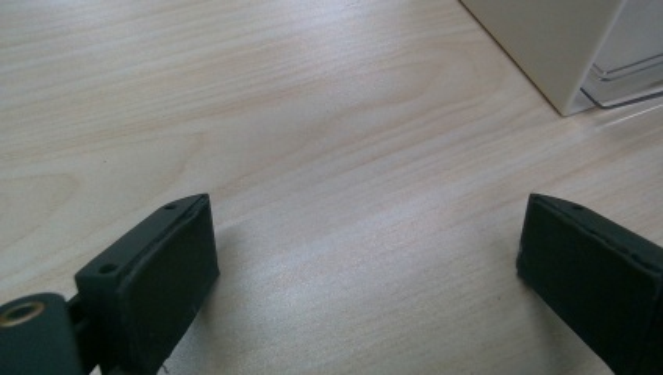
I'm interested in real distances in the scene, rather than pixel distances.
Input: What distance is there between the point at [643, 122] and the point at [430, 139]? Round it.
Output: Around 11 centimeters.
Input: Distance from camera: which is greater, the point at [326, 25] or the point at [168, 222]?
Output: The point at [326, 25].
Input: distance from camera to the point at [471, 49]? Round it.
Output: Around 19 centimeters.
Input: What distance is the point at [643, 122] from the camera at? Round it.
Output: Around 16 centimeters.
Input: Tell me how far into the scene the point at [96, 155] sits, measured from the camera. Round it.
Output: Around 16 centimeters.
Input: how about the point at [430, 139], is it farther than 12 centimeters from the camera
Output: Yes.
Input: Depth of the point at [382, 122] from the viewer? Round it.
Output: Around 16 centimeters.
